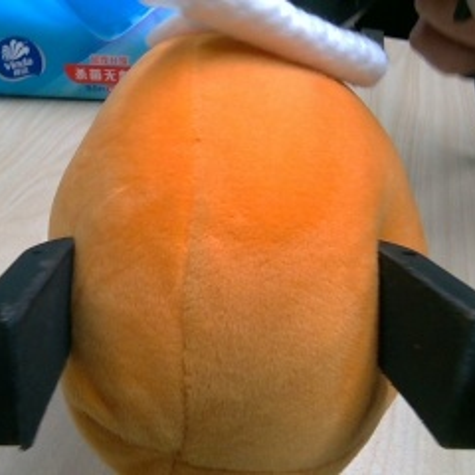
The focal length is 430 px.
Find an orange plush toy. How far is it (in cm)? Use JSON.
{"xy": [234, 196], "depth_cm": 7.3}
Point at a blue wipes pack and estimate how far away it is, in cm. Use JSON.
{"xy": [48, 48], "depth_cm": 27.9}
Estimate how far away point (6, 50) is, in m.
0.281
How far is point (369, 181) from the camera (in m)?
0.088
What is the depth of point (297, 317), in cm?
6.8
